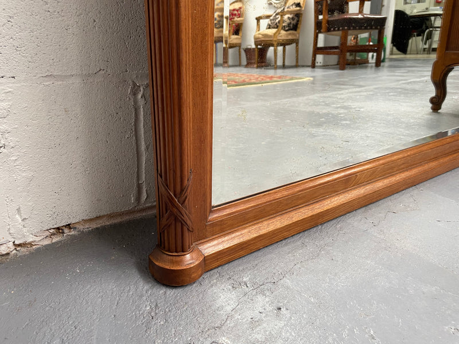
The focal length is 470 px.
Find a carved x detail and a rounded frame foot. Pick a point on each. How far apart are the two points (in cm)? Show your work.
Carved x detail: at (175, 205), depth: about 71.3 cm
Rounded frame foot: at (176, 266), depth: about 72.3 cm
Gap across the image: about 9.6 cm
Depth gap = 72.3 - 71.3 = 1.0 cm
Total distance = sqrt(gap across the image^2 + depth gap^2) = sqrt(9.6^2 + 1.0^2) = 9.7 cm
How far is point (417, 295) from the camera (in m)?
0.723
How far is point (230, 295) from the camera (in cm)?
71.8
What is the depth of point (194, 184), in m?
0.727
